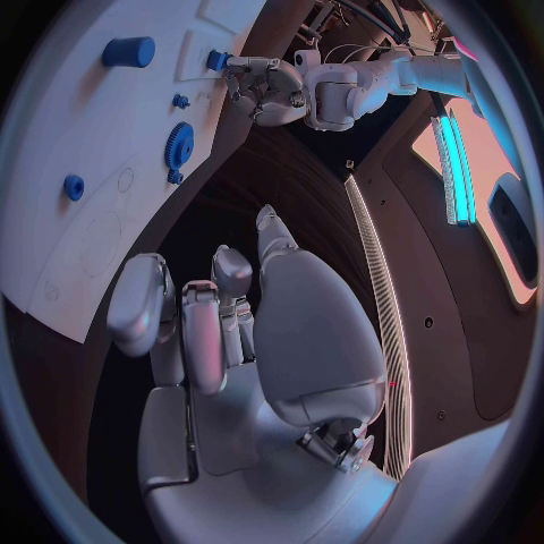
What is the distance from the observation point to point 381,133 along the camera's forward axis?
2.03 m

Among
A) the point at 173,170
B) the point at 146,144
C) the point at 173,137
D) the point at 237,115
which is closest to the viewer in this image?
the point at 146,144

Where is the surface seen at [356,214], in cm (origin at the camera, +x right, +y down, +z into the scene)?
(136.0, -70.5, 206.7)

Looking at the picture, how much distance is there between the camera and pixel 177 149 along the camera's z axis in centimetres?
16.8

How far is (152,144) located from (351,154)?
3.22m

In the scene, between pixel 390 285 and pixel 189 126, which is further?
pixel 390 285

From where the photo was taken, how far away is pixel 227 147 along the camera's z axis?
1.506ft

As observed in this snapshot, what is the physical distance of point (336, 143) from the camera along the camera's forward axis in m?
2.25

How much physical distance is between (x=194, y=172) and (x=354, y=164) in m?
3.13

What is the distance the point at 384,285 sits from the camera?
4.275 ft

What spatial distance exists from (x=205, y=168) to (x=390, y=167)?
2707mm

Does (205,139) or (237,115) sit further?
(237,115)

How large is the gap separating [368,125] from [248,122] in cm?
303.0

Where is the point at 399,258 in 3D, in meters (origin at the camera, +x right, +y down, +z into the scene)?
(1.381, -0.108, 1.256)

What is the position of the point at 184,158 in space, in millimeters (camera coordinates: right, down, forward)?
(-126, -137, 185)

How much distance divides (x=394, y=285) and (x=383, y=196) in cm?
113.9

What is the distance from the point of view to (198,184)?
376 mm

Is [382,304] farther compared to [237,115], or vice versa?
[382,304]

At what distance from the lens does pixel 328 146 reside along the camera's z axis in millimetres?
2283

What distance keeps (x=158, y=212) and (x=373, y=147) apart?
3.53 meters

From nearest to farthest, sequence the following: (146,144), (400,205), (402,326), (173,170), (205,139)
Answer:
(146,144) < (173,170) < (205,139) < (402,326) < (400,205)

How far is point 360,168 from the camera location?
2349mm

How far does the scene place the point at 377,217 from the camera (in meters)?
1.70
